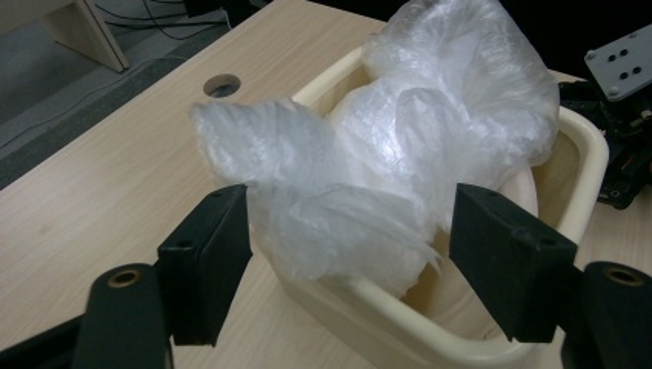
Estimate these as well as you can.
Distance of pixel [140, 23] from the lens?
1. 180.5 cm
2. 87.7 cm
1
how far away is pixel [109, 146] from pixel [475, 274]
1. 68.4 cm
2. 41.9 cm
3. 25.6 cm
2
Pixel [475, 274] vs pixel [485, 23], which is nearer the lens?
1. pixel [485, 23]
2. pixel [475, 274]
2
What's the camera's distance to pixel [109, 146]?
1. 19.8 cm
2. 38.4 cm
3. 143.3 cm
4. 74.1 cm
2
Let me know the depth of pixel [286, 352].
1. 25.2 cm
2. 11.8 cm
1
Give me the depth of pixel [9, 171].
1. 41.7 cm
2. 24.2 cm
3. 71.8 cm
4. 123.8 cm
4
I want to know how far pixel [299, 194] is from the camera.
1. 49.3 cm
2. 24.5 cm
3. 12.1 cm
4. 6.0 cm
3
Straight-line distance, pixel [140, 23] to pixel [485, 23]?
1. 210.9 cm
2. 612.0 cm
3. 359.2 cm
1
